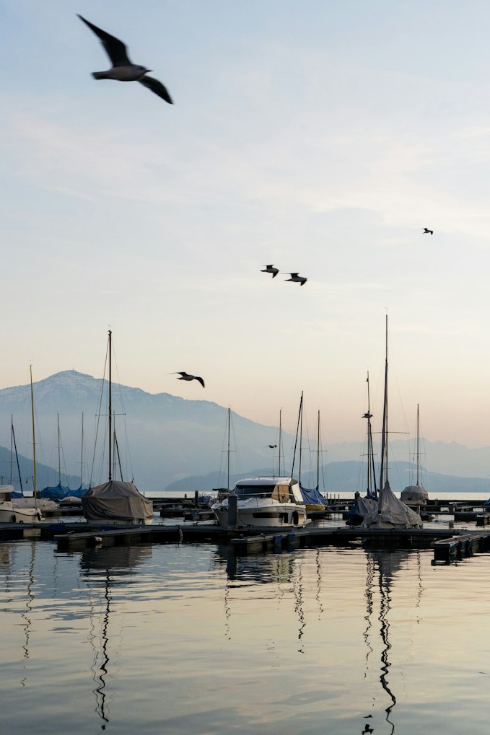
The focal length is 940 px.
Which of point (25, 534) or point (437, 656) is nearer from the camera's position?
point (437, 656)

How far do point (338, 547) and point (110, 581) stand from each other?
77.5 ft

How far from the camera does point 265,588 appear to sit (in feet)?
119

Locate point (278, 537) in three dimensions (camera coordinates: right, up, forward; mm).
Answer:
(2036, -10374, 57516)

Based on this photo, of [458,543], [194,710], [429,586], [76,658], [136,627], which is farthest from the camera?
[458,543]

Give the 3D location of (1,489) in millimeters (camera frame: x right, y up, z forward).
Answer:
(-19082, -9621, 75101)

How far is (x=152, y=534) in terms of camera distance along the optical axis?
6273 cm

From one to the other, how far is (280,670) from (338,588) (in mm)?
16909

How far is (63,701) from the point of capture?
55.8ft

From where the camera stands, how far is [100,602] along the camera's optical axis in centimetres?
3143

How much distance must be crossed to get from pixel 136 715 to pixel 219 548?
4087 centimetres

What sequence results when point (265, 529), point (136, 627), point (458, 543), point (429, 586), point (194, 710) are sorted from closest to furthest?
point (194, 710)
point (136, 627)
point (429, 586)
point (458, 543)
point (265, 529)

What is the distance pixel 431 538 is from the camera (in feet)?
200

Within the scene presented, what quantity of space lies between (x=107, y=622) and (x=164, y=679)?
8.09m

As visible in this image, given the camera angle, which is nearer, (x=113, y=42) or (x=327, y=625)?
(x=113, y=42)

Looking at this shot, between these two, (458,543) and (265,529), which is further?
(265,529)

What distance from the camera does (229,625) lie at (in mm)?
26440

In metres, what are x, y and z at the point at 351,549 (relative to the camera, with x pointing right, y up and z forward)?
(6.52, -11.18, 57.61)

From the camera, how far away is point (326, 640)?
78.2ft

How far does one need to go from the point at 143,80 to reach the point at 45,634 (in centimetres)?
1414

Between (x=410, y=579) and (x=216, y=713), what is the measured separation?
25581 mm

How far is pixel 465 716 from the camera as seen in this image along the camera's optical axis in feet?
52.2

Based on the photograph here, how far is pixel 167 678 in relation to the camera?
62.3 feet
